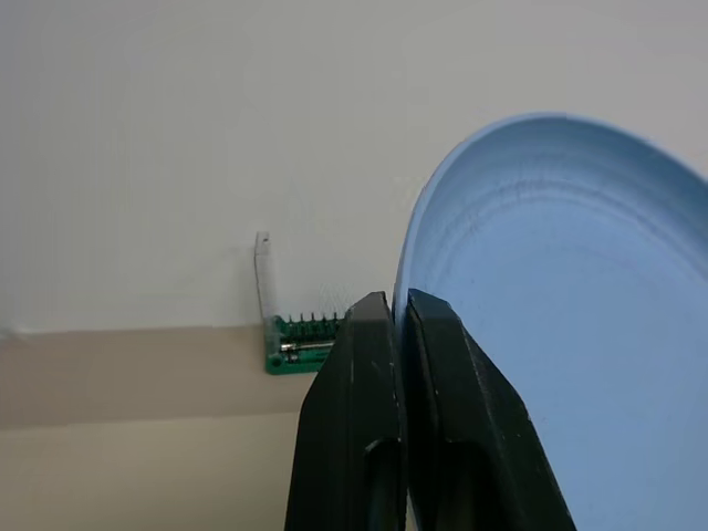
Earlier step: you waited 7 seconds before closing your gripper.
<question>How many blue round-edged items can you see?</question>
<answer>Just one</answer>
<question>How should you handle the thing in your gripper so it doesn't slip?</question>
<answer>Keep a firm, steady grip on its rim</answer>
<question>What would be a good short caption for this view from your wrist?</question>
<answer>Gripper holding a blue dish by its rim</answer>
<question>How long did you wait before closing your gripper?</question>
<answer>7 seconds</answer>
<question>Looking at this photo, what's the depth of the green bit holder seen at (301, 346) (centimeters)?</question>
<answer>57.5</answer>
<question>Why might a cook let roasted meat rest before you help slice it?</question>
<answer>Resting helps the meat keep more of its juices when it is cut.</answer>
<question>depth from camera for pixel (583, 229)
Measure in centimeters.</question>
<answer>16.3</answer>
